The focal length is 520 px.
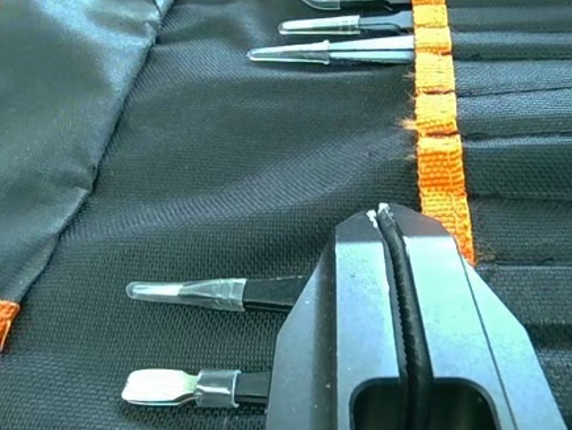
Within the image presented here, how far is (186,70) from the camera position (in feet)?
0.541

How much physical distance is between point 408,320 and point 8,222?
10.5 cm

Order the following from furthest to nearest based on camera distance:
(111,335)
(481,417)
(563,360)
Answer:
(111,335)
(563,360)
(481,417)

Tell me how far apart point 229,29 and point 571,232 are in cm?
12.5

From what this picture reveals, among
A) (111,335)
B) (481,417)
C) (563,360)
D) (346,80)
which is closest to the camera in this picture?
(481,417)

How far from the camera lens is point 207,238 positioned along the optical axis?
0.405 ft

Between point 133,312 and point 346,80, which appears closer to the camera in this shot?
point 133,312

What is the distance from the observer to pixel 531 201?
0.112 meters

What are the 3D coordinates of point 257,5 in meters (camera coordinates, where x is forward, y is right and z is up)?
(0.178, -0.010, 0.073)

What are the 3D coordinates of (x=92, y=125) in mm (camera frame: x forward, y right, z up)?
(148, -54, 25)

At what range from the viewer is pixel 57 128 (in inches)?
5.67

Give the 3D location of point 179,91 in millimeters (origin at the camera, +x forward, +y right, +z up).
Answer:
(160, -33, 38)

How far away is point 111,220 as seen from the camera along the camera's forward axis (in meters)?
0.135

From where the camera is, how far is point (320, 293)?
0.075 m

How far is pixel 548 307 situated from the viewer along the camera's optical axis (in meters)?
0.096

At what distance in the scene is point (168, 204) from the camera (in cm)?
13.6

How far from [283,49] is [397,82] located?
0.126 feet

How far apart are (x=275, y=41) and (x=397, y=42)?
0.041 m

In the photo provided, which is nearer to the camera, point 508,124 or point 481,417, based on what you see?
point 481,417

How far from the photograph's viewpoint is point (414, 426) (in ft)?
0.202

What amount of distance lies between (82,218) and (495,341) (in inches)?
4.32

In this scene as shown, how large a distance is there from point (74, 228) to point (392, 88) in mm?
92
